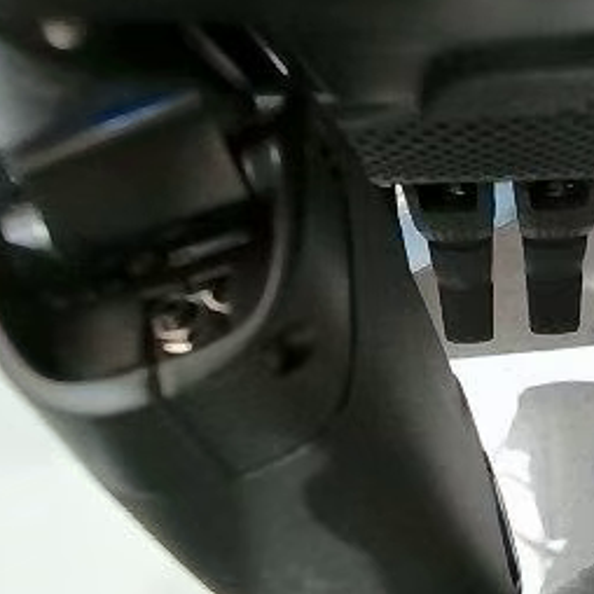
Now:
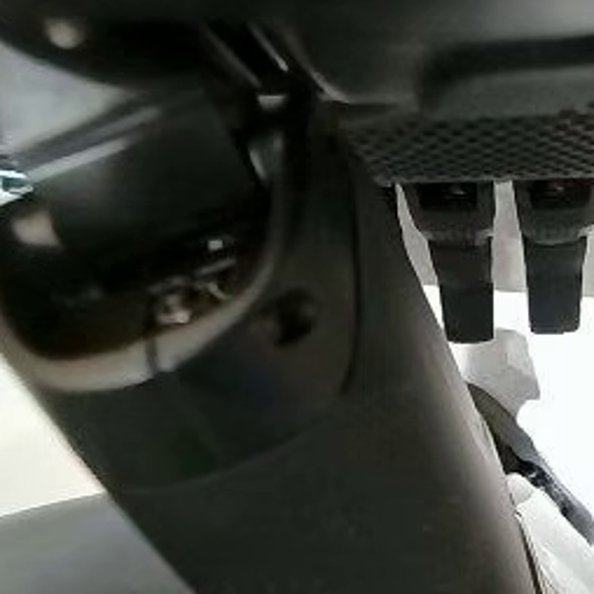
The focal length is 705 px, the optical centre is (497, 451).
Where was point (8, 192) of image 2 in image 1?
hidden
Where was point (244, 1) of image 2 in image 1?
on the gripper
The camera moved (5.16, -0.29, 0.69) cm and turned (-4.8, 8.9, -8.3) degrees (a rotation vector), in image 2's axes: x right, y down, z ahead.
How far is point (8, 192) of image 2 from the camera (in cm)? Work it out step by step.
In image 1: hidden, so can't triangulate
Depth by eye ≈ 46.1 cm
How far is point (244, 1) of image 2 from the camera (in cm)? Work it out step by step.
In image 1: it moves with the camera, so can't triangulate
Depth by eye ≈ 4.7 cm
